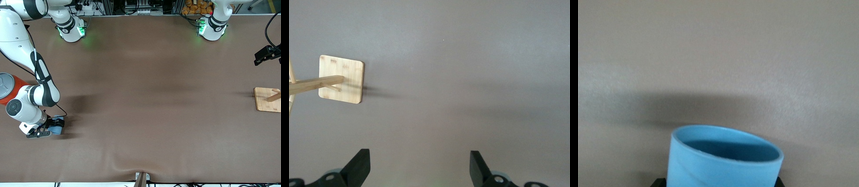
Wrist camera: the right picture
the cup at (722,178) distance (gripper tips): 7.1 cm
